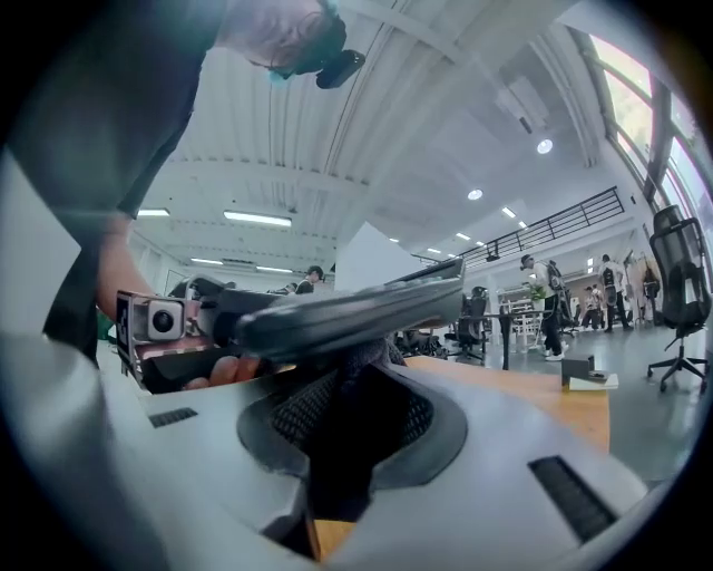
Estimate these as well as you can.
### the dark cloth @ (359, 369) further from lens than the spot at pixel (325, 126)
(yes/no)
no

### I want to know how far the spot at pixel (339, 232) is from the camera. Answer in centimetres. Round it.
374 centimetres

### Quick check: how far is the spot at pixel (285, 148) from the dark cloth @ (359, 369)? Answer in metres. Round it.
2.48 metres

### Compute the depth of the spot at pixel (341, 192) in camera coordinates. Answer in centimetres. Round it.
227 centimetres

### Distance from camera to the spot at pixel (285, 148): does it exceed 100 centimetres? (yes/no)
yes

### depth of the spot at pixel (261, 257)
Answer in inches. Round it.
189 inches

